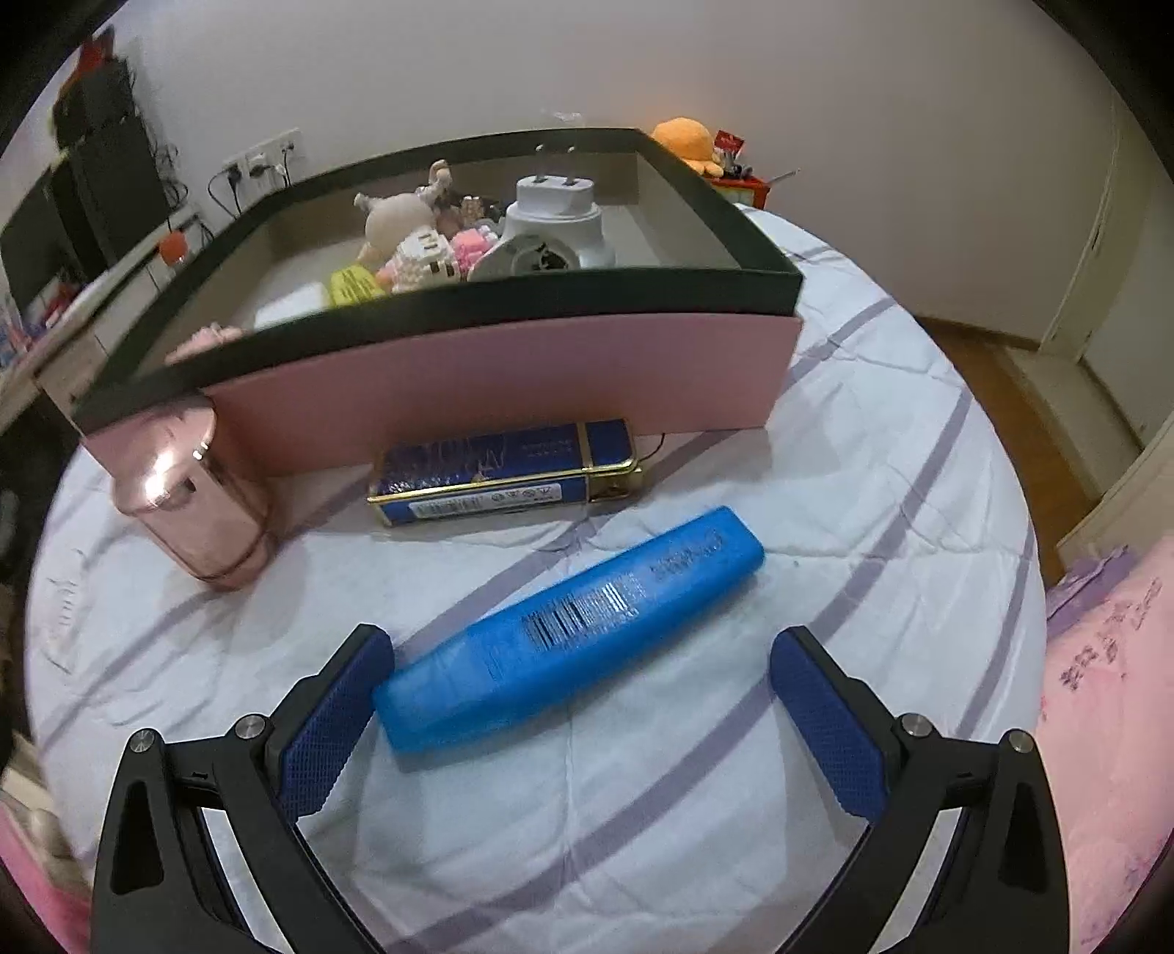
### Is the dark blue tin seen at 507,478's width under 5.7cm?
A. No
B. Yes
B. Yes

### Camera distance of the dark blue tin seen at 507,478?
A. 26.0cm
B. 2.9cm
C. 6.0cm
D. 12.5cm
D. 12.5cm

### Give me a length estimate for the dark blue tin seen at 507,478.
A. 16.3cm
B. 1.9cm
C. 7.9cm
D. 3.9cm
C. 7.9cm

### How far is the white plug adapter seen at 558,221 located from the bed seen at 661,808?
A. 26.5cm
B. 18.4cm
B. 18.4cm

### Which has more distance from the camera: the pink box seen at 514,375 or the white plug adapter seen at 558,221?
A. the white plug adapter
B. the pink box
A. the white plug adapter

